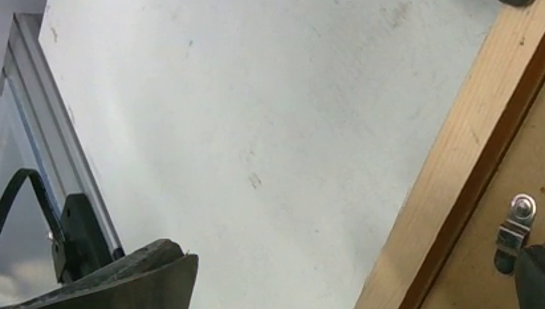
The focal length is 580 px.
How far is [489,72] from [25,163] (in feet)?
1.51

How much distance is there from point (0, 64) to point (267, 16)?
15.15 inches

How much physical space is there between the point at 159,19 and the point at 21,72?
0.24 m

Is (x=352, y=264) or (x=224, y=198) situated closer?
(x=352, y=264)

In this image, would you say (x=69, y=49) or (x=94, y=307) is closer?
(x=94, y=307)

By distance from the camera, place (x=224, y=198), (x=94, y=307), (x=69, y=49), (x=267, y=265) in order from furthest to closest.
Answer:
(x=69, y=49)
(x=224, y=198)
(x=267, y=265)
(x=94, y=307)

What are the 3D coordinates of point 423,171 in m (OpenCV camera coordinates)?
(0.043, 0.005, 0.159)

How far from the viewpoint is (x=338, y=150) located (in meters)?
0.22

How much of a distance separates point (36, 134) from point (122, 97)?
0.16 metres

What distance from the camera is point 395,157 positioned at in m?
0.19

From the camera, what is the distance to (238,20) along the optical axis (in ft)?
0.89

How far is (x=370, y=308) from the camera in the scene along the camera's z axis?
0.585 ft

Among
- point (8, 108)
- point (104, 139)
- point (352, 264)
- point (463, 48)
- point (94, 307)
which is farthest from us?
point (8, 108)

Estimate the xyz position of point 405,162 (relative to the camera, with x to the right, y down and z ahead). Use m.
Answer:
(0.045, 0.003, 0.190)

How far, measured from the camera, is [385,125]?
0.20 m

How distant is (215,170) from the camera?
0.947 feet

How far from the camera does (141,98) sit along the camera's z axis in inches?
13.95

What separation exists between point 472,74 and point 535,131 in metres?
0.02

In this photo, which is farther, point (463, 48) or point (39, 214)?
point (39, 214)

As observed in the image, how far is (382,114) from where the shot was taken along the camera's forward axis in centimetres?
19.8

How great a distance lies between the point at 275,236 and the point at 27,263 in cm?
34.5

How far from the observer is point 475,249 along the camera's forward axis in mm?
156

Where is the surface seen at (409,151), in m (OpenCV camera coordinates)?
(0.046, -0.001, 0.189)
